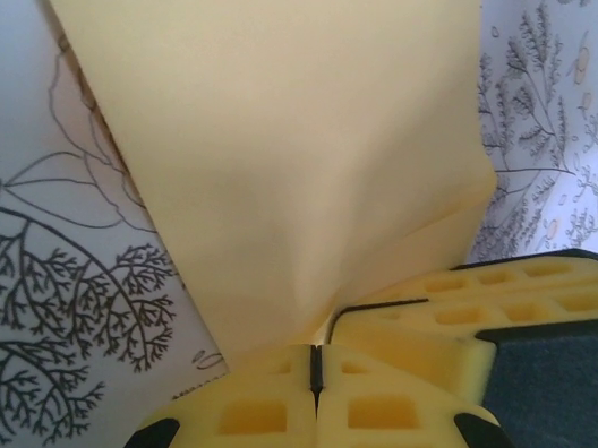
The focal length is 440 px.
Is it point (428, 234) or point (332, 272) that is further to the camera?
point (428, 234)

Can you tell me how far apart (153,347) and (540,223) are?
6.28 inches

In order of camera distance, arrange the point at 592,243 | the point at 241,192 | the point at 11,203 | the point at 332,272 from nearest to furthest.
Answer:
the point at 11,203 → the point at 241,192 → the point at 332,272 → the point at 592,243

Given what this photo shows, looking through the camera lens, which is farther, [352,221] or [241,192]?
[352,221]

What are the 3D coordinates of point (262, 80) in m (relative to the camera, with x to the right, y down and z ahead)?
(-0.007, -0.026, 0.078)

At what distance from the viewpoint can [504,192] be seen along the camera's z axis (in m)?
0.149

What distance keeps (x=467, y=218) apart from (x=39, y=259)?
113 millimetres

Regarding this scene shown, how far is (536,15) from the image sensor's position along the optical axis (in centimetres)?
13.2

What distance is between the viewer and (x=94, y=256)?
0.222 feet

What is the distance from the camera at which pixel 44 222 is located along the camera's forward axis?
0.204ft

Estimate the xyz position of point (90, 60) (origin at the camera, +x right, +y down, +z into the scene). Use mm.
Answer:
(-29, -22, 60)

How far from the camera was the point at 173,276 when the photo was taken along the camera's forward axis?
77 mm

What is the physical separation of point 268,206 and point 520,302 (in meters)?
0.056

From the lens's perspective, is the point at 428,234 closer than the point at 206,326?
No

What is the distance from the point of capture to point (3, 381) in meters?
0.065

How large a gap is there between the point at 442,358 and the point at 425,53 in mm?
69

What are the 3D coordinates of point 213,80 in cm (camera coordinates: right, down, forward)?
(-1.4, -2.4, 7.2)

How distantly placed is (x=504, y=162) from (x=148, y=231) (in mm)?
119

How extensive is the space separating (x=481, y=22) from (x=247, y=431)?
113 mm

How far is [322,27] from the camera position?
0.083 meters

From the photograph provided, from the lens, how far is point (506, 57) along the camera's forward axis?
0.419 ft

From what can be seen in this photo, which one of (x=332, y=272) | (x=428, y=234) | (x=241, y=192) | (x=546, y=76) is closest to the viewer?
(x=241, y=192)

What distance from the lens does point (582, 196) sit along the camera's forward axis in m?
0.202
